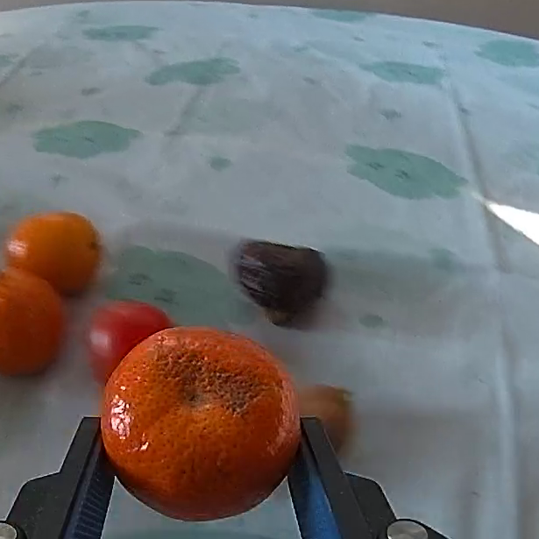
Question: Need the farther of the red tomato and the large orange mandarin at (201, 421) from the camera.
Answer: The red tomato.

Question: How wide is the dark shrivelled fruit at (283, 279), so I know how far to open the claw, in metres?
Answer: Around 0.033 m.

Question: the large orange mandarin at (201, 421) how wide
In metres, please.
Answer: Around 0.039 m.

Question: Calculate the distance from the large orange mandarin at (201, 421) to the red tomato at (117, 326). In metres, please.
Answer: Around 0.088 m.

